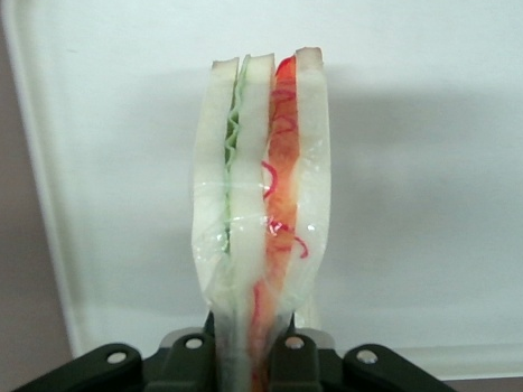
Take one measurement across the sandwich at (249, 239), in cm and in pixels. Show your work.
True size: about 4.2 cm
Edges: (191, 238), (327, 241)
Size in pixels = sqrt((327 - 191)^2 + (241 - 238)^2) = 136 px
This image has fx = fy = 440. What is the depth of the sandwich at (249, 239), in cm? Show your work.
Distance = focal length * true size / size in pixels = 440 * 4.2 / 136 = 13.6 cm
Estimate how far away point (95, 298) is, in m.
0.275
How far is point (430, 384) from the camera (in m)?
0.099
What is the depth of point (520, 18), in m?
0.232
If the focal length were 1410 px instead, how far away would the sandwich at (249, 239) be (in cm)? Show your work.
Distance = focal length * true size / size in pixels = 1410 * 4.2 / 136 = 43.5 cm
